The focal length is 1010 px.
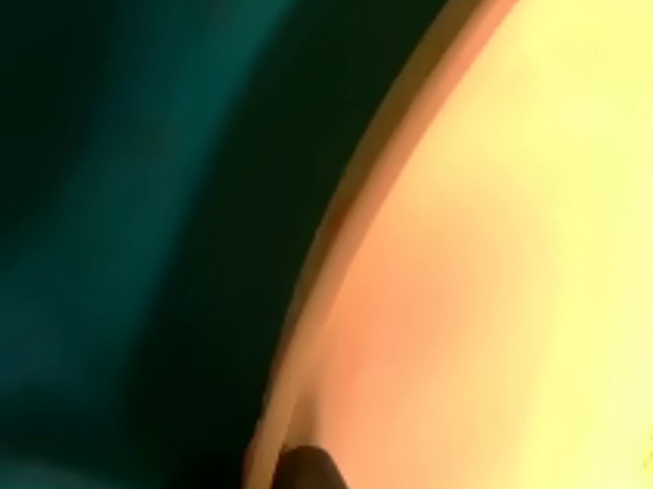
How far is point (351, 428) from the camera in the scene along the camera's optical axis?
9.9cm

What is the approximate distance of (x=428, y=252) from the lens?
9.2 cm

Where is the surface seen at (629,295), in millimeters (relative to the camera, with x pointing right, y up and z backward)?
(29, -5, -102)

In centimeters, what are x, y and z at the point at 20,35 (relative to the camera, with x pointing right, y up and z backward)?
(-2.4, 1.6, -7.6)

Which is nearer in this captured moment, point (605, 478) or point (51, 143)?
point (51, 143)

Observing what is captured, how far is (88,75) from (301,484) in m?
0.038

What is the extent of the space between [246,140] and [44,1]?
20mm

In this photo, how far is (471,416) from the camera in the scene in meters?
0.103

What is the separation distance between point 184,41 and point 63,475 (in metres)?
0.044

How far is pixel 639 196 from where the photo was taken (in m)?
0.097

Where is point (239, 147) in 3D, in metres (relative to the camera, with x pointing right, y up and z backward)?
(-0.007, 0.008, -0.085)

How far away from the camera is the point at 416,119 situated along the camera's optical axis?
8.7 centimetres

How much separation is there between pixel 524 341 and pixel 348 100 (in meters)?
0.032

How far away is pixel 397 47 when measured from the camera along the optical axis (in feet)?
0.275

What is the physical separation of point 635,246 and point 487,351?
0.017 meters

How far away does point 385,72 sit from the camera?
3.33 inches

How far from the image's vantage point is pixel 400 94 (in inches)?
3.37

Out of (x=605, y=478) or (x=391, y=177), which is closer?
(x=391, y=177)

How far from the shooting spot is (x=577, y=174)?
0.093 meters

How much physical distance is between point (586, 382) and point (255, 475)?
0.035m
